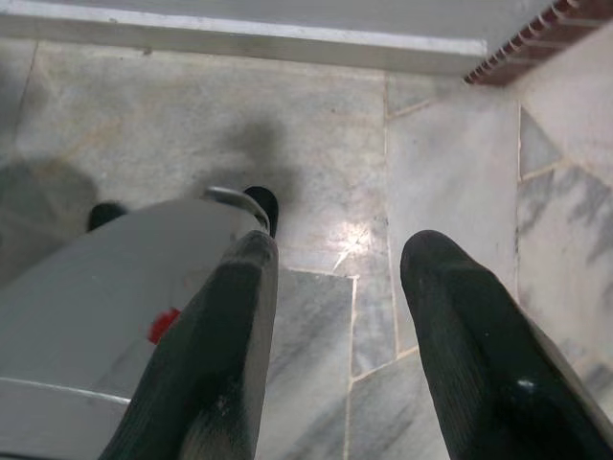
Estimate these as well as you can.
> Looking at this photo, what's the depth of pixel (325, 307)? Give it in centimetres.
63.7
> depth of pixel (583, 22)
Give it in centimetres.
39.9
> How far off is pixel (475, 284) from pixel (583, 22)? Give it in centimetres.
47.2
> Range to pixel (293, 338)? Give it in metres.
0.641
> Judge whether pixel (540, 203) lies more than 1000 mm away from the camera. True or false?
False.
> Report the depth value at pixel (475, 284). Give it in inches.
2.8
